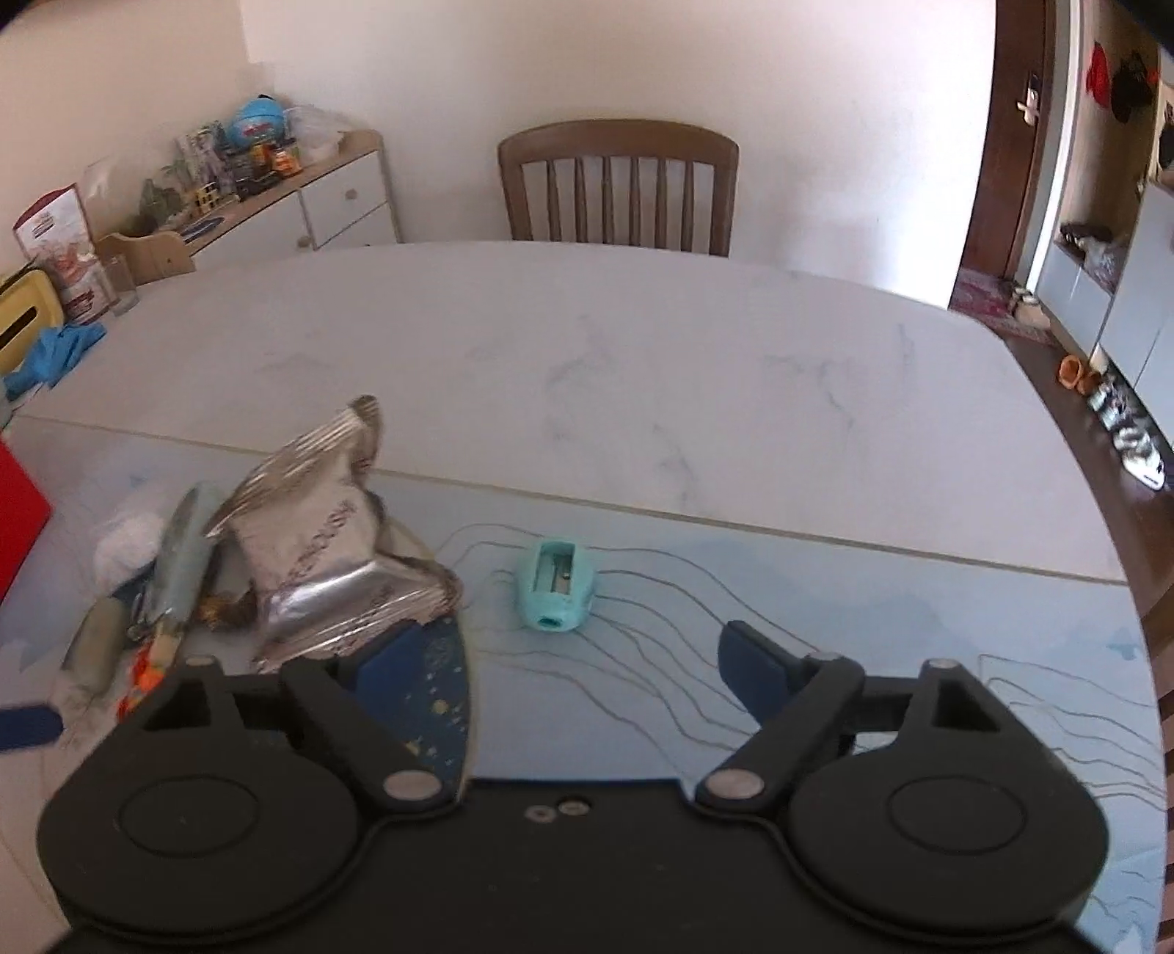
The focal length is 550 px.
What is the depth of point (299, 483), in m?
0.20
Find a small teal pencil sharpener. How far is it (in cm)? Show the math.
Pixel: (556, 574)
Endpoints: (555, 539), (555, 632)
Size in pixels = 632 - 539 = 93 px
True size ≈ 3.4 cm
Depth = focal length * true size / size in pixels = 550 * 3.4 / 93 = 20.1 cm
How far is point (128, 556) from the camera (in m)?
0.21
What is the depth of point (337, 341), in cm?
36.7
